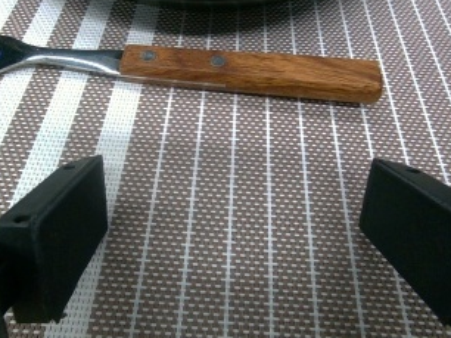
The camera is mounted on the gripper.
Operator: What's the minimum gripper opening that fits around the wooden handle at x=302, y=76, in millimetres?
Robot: 15
